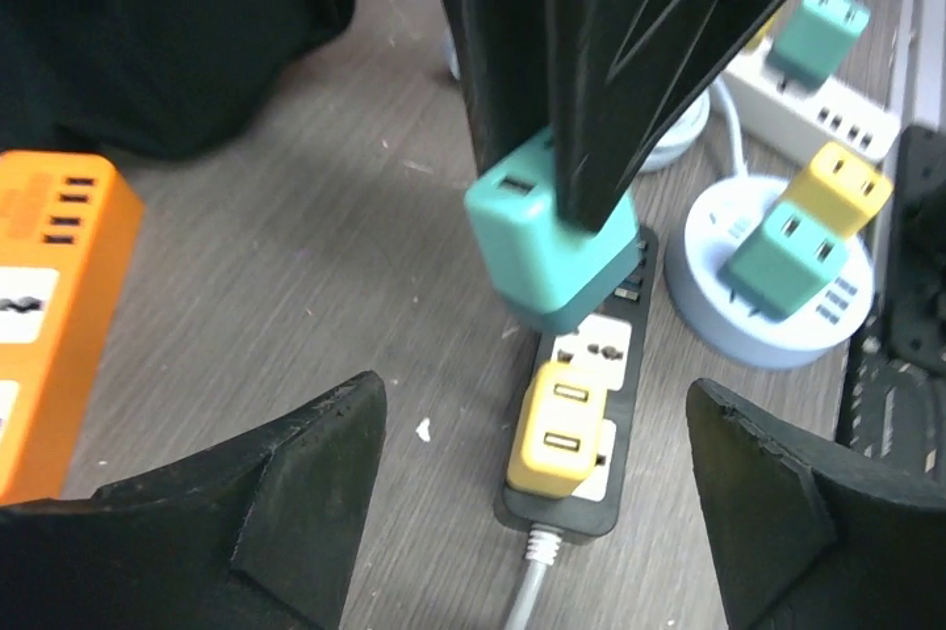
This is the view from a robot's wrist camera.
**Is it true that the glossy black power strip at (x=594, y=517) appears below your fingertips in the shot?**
Yes

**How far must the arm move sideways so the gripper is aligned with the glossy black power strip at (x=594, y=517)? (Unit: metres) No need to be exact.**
0.02 m to the right

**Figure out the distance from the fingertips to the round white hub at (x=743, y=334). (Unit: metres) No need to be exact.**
Approximately 0.17 m

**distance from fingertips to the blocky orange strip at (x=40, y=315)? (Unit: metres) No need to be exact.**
Approximately 0.21 m

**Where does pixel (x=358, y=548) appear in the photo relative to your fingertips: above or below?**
Below

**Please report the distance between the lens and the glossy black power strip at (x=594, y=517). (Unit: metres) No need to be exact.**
Approximately 0.23 m

